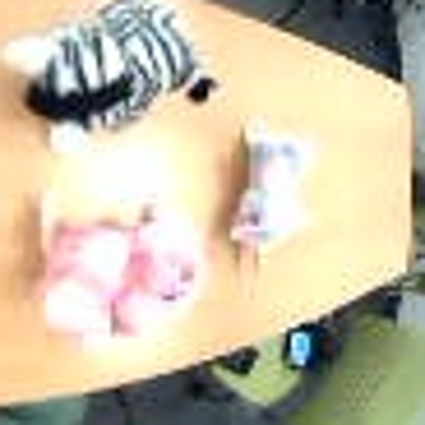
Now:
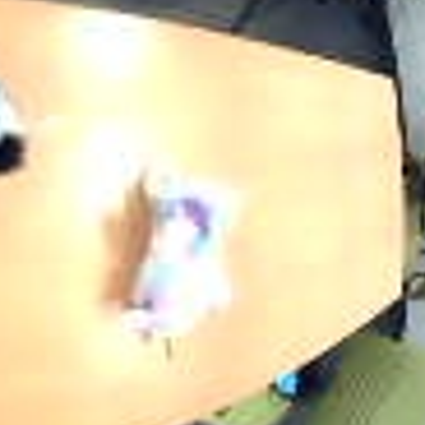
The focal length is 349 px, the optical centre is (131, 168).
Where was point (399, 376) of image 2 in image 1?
[400, 351]
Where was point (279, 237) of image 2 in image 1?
[324, 196]
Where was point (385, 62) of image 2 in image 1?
[395, 77]
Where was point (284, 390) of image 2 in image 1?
[295, 361]
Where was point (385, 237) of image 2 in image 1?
[402, 214]
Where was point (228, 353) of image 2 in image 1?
[288, 282]
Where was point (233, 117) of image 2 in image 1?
[298, 99]
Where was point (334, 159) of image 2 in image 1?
[363, 143]
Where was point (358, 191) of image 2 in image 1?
[378, 172]
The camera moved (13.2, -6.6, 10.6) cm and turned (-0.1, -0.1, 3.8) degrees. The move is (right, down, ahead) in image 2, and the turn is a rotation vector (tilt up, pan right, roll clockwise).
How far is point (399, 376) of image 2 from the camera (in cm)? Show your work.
In image 1: (400, 351)
Lens distortion: too large to triangulate
Estimated depth ≈ 72.1 cm
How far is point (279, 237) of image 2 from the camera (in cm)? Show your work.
In image 1: (324, 196)
Lens distortion: too large to triangulate
Estimated depth ≈ 42.2 cm
